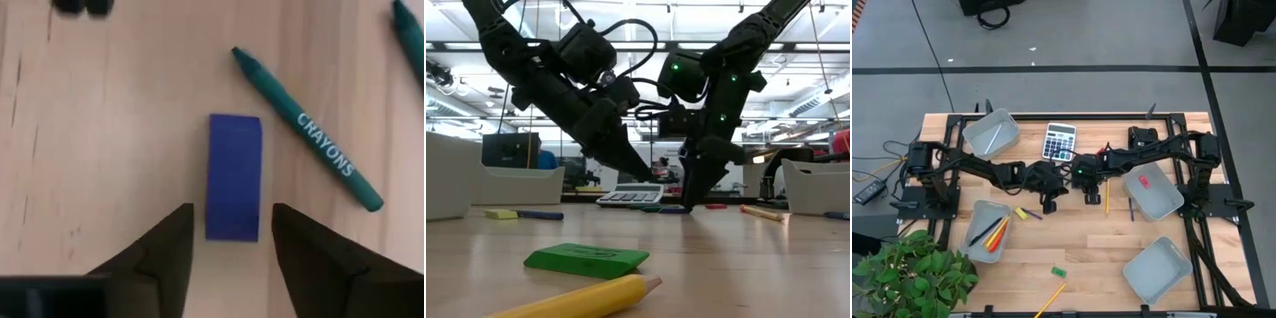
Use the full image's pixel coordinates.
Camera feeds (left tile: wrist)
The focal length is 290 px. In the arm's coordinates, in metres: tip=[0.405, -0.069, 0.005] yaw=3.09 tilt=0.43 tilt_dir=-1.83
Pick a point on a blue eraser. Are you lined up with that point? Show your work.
Blue eraser: at (234, 176)
Going straight down, the gripper lands at: (238, 214)
Error right in the picture ≈ -0.002 m
Error up in the picture ≈ 0.014 m
Picture right, in the arm's axes = (cos(yaw), sin(yaw)) = (cos(3.09), sin(3.09)) = (-0.999, 0.052)
Picture up, in the arm's axes = (-sin(yaw), cos(yaw)) = (-0.052, -0.999)
Move = error right × picture right + error up × picture up = -0.002 × (-0.999, 0.052) + 0.014 × (-0.052, -0.999) = (0.001, -0.014) m
New position = tip + move = (0.405, -0.069) + (0.001, -0.014) = (0.406, -0.083) m
Length of the move = √(0.001² + (-0.014)²) = 0.014 m
Lined up (within 0.02 m)? 0.014 < 0.02, so yes
